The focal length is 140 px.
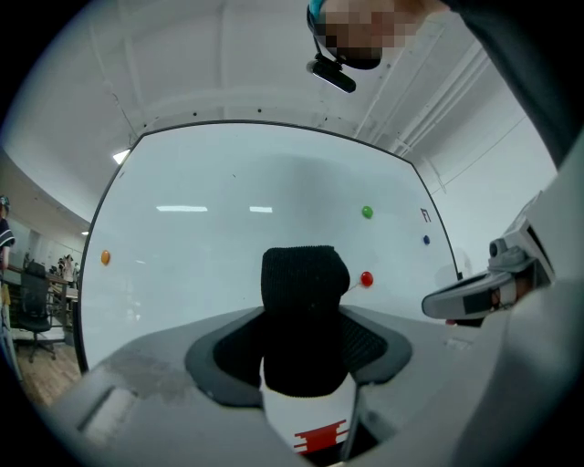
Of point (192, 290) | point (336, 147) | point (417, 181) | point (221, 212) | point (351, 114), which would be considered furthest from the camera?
point (351, 114)

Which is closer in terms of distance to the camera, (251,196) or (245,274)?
(245,274)

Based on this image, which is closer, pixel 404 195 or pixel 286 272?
pixel 286 272

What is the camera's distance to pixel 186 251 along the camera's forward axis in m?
0.206

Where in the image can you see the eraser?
[305, 315]

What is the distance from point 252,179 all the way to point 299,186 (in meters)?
0.105

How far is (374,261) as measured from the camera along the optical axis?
271 millimetres

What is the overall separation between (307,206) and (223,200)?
0.171m

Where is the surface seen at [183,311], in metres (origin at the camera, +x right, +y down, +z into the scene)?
(-0.180, 0.126, 0.172)

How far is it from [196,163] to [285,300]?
0.364m

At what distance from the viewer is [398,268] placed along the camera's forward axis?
0.279m

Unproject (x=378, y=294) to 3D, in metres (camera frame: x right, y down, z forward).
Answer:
(0.175, 0.123, 0.247)

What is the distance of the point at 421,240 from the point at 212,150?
2.119 feet

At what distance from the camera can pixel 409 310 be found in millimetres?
248

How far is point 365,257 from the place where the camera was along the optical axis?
26.9 cm

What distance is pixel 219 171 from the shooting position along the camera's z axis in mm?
271

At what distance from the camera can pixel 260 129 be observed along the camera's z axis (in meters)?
0.347

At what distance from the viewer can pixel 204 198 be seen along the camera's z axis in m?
0.244
